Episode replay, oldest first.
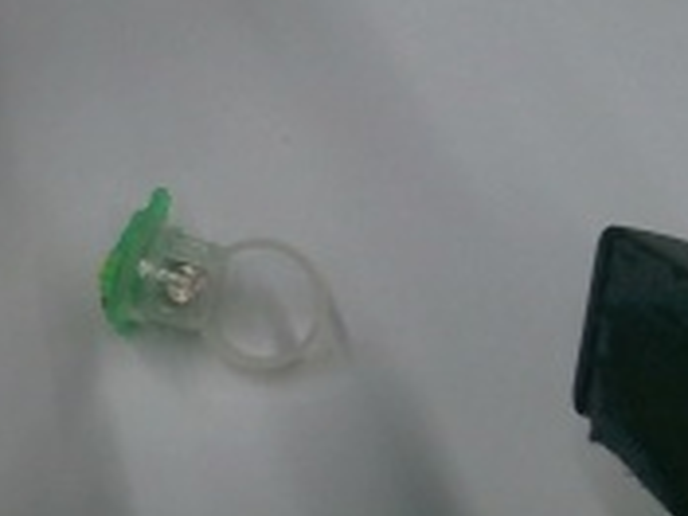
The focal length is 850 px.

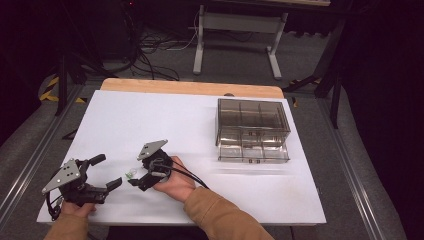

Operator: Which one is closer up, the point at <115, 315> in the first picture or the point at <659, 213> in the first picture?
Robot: point at <115, 315> in the first picture
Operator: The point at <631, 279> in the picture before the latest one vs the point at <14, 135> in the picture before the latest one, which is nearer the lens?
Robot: point at <631, 279> in the picture before the latest one
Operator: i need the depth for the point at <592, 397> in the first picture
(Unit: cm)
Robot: 10.1
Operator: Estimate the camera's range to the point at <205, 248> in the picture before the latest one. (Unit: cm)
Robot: 13.1
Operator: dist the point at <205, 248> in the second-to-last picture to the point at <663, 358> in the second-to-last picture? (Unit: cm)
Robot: 6.6
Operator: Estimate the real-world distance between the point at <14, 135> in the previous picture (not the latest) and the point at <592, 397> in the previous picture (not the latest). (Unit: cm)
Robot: 11.1
